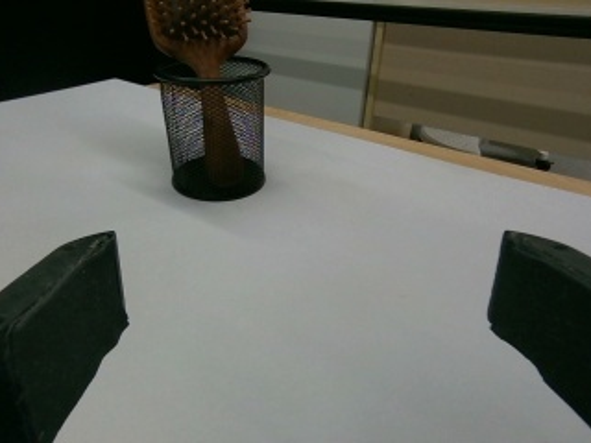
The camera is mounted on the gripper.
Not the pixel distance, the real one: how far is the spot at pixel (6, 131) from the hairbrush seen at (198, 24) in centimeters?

~28.9 cm

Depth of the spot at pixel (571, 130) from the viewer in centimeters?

The spot at pixel (571, 130) sits about 124.1 cm away.

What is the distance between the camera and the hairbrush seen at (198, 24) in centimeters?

30.3 cm.

